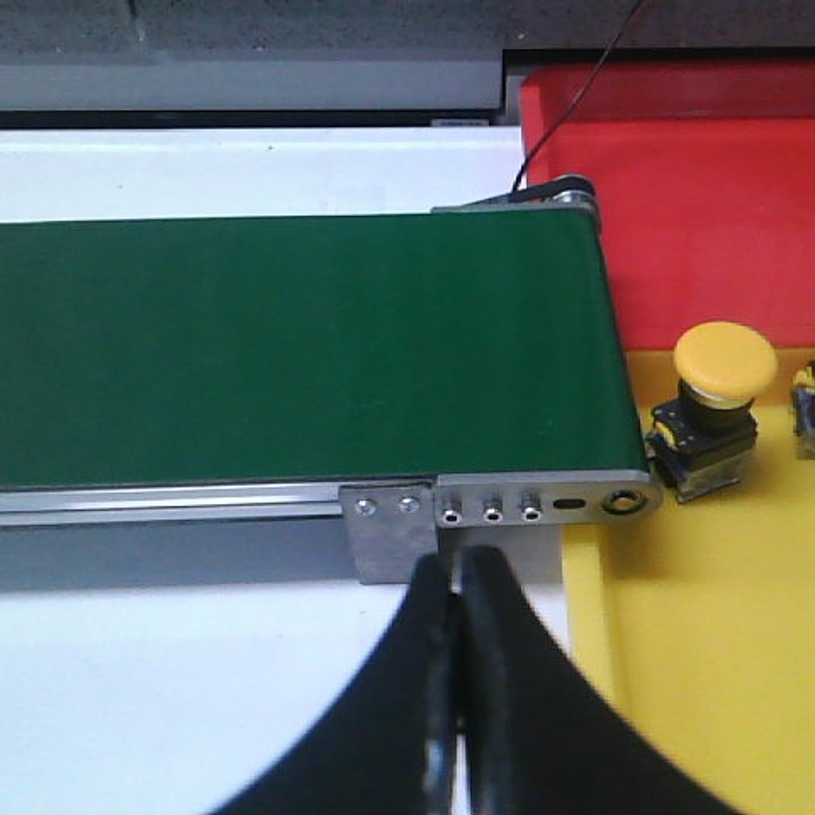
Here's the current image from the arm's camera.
Q1. If the robot picked up the red tray @ (773, 187) and carried it over to the yellow tray @ (795, 627), would it move up or down in the image? Format: JSON
A1. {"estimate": "down"}

Q2. Is the 50 mm finger gap too small to fit the yellow button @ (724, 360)? Format: JSON
A2. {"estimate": false}

Q3. the spot where the red tray @ (773, 187) is: what camera-relative move (left/right, up/down, forward/back) gets the yellow button @ (724, 360) there? Report lengths in mm. A rough figure will do. Use signs: + is right and up and forward. Format: JSON
A3. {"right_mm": 91, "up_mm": 111, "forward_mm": 195}

Q4. Is the red tray @ (773, 187) supposed to come closer to the camera or go farther from the camera to get to the yellow tray @ (795, 627)? Format: JSON
A4. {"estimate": "closer"}

